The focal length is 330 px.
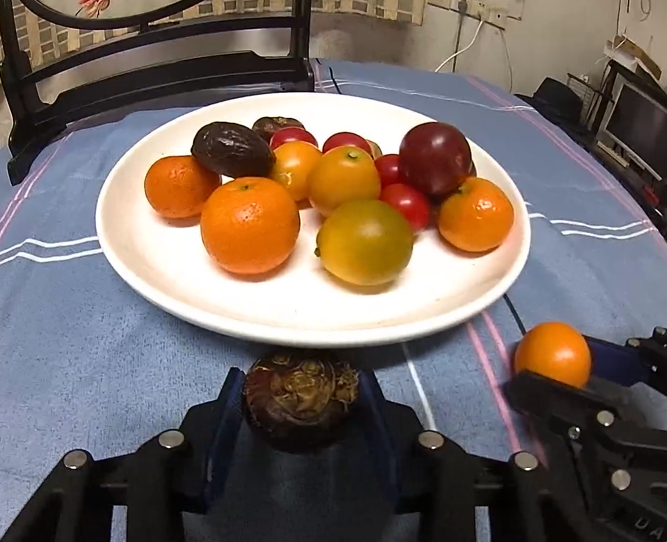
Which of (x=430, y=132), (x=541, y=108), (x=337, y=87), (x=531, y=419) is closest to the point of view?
(x=531, y=419)

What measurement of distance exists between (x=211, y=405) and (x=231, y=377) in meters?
0.017

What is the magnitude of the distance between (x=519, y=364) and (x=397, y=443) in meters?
0.083

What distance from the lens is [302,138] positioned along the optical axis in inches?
8.00

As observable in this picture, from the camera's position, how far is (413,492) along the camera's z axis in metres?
0.060

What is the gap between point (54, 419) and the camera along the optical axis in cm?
9.0

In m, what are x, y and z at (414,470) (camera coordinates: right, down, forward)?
(0.021, 0.047, 0.067)

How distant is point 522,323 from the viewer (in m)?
0.156

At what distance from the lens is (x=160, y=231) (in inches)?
6.45

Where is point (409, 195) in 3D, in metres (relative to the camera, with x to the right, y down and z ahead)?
(0.039, -0.039, 0.163)

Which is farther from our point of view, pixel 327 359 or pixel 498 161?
pixel 498 161

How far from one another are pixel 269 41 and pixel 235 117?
2.708ft

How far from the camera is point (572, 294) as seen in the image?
0.176 m

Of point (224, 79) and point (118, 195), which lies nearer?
point (118, 195)

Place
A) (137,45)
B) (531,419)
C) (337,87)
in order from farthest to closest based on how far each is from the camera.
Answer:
(337,87), (137,45), (531,419)

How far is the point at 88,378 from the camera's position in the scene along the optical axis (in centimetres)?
10.8

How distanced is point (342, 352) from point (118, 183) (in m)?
0.161

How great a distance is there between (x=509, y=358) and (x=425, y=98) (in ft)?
1.334

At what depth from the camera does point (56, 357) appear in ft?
0.360

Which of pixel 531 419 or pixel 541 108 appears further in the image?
pixel 541 108

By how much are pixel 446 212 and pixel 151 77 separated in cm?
33.8

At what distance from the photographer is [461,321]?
0.110m

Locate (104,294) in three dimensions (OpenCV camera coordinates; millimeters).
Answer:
(-117, 10, 139)
